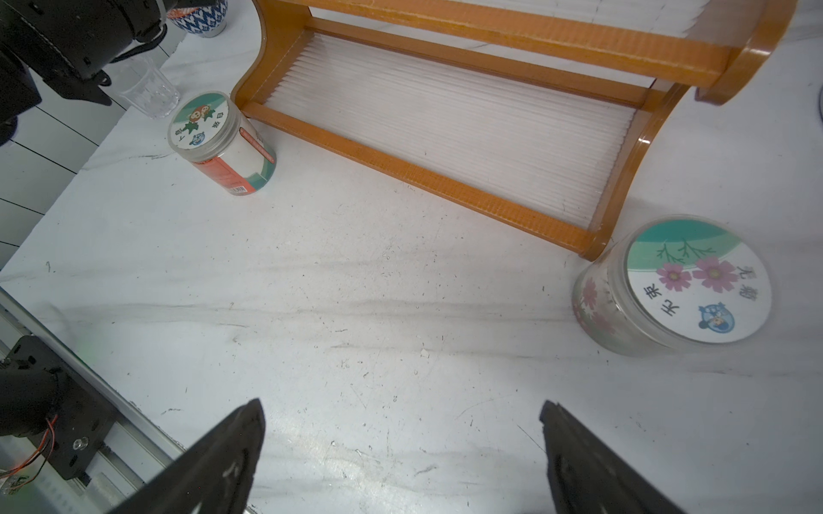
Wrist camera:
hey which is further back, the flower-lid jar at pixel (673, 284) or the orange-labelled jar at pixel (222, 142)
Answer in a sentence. The orange-labelled jar is deeper.
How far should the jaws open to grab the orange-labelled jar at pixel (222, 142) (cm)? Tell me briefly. roughly 8.0 centimeters
